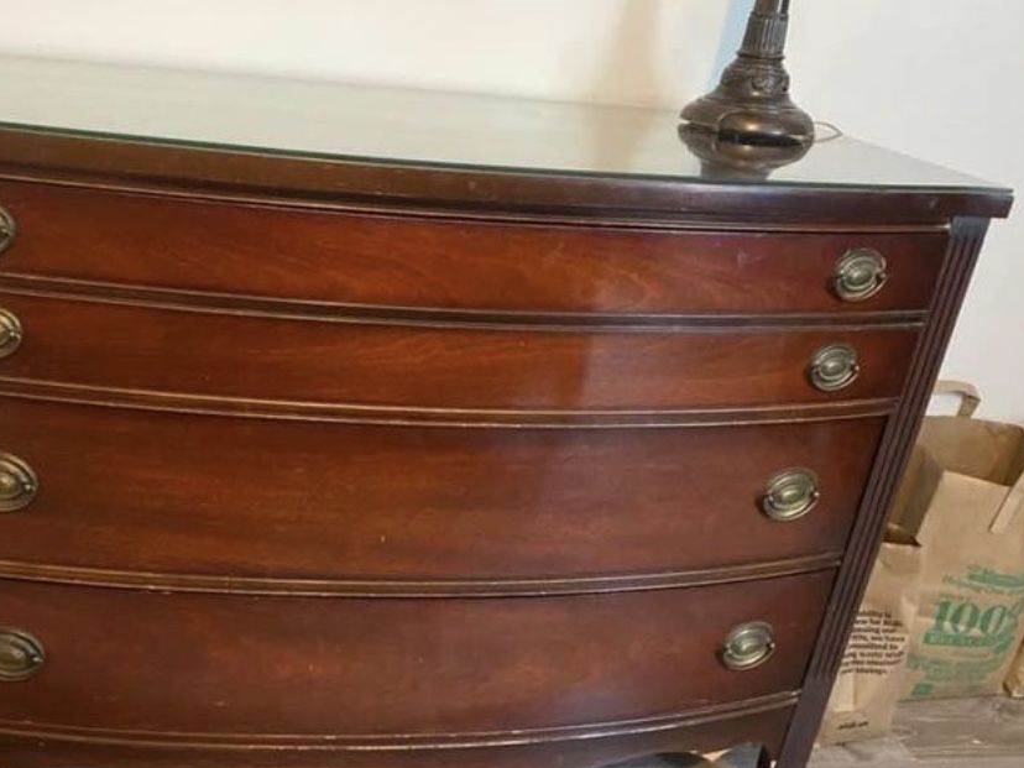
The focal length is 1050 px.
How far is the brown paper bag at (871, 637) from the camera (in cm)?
173.4
